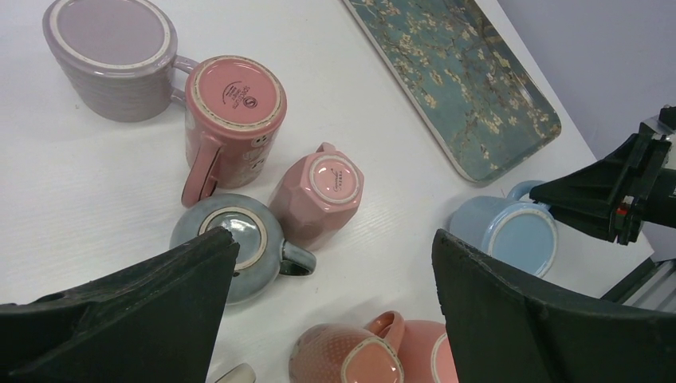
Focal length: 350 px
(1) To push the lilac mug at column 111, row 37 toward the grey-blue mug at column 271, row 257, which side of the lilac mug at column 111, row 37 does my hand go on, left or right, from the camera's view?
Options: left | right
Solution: left
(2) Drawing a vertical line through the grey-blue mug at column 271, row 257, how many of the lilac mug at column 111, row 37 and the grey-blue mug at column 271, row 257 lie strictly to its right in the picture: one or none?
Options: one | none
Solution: none
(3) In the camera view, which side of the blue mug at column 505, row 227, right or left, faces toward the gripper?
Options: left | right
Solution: left
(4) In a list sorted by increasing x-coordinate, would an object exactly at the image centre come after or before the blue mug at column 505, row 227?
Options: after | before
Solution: before
